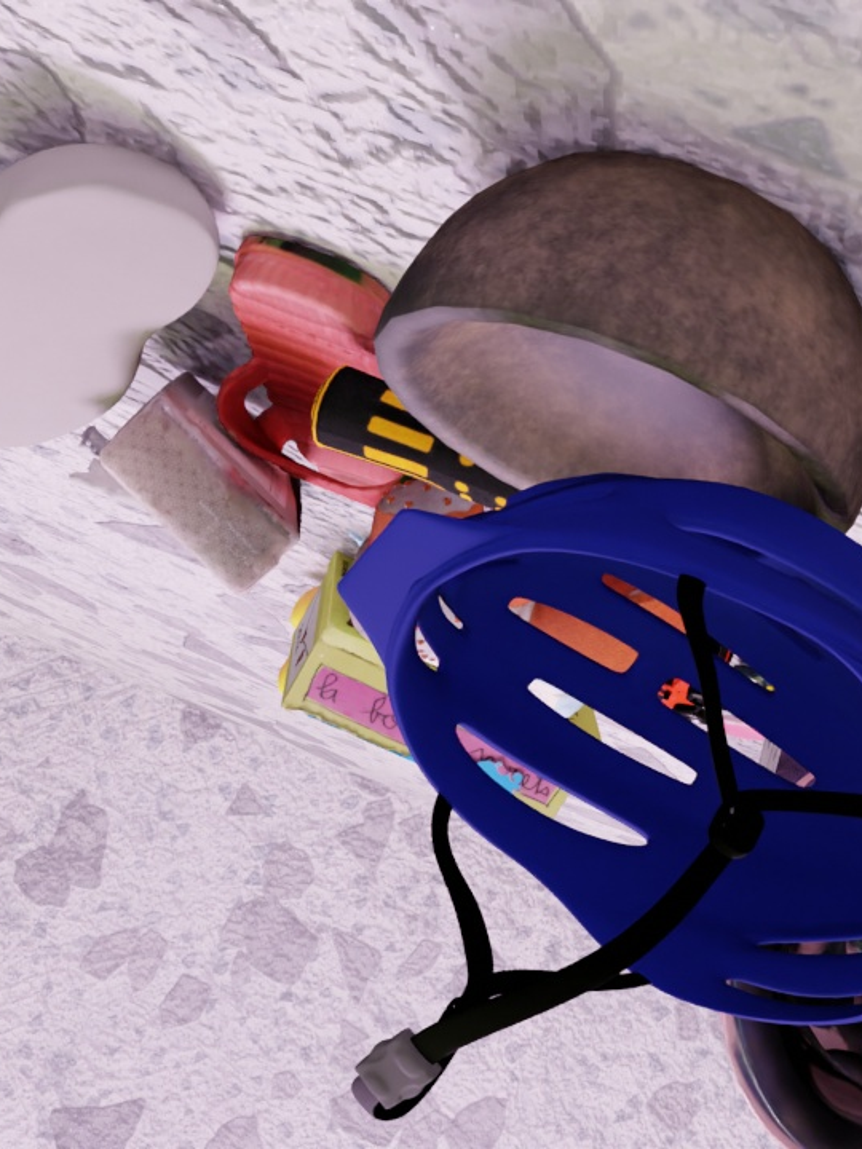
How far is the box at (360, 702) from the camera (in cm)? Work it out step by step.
Edges: (293, 621), (569, 795)
Actual size ≈ 23.6 cm
Apparent size = √((569 - 293)² + (795 - 621)²) = 326 px
Focal length ≈ 1460 px
Distance from the camera = focal length · actual size / apparent size = 1460 · 23.6 / 326 = 105.7 cm
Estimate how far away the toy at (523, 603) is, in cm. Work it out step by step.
Edges: (341, 584), (703, 618)
Actual size ≈ 17.8 cm
Apparent size = √((703 - 341)² + (618 - 584)²) = 364 px
Distance from the camera = focal length · actual size / apparent size = 1460 · 17.8 / 364 = 71.4 cm
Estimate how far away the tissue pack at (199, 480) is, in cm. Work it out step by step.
Edges: (137, 411), (282, 555)
Actual size ≈ 10.2 cm
Apparent size = √((282 - 137)² + (555 - 411)²) = 204 px
Distance from the camera = focal length · actual size / apparent size = 1460 · 10.2 / 204 = 73.0 cm
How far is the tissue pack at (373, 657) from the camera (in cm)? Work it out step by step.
Edges: (380, 513), (598, 731)
Actual size ≈ 19.7 cm
Apparent size = √((598 - 380)² + (731 - 513)²) = 308 px
Distance from the camera = focal length · actual size / apparent size = 1460 · 19.7 / 308 = 93.4 cm
